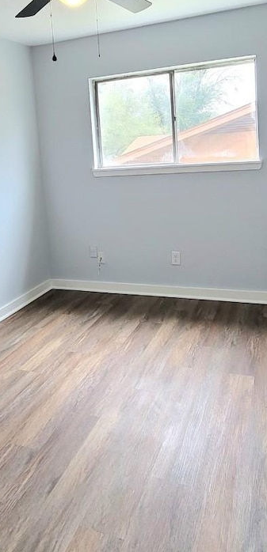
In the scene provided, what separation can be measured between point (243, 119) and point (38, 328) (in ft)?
7.69

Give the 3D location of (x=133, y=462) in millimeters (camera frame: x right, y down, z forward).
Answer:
(10, 773, 1930)

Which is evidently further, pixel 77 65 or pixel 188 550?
pixel 77 65

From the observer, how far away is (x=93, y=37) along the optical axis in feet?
10.3

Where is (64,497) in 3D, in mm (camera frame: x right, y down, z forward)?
(-266, 842, 1811)

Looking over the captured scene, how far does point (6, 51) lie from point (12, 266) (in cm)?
190

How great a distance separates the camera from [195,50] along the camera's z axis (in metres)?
2.84

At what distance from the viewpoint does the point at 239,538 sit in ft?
5.11

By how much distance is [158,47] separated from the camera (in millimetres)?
2952

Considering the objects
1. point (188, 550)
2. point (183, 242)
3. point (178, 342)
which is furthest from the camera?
point (183, 242)

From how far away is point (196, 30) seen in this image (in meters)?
2.79

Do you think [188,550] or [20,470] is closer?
[188,550]

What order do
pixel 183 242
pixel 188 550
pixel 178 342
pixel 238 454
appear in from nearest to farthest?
pixel 188 550 < pixel 238 454 < pixel 178 342 < pixel 183 242

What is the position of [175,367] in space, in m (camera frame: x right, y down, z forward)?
(0.27, 0.52, 2.57)

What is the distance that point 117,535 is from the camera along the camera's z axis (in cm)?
163

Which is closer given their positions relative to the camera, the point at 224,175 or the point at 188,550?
the point at 188,550

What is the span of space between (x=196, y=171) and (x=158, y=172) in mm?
349

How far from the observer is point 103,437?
2091 mm

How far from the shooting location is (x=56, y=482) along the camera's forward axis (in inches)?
74.0

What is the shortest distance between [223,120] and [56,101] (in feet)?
5.26

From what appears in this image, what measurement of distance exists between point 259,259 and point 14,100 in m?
2.55

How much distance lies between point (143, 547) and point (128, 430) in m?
0.57

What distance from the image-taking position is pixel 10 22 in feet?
8.75
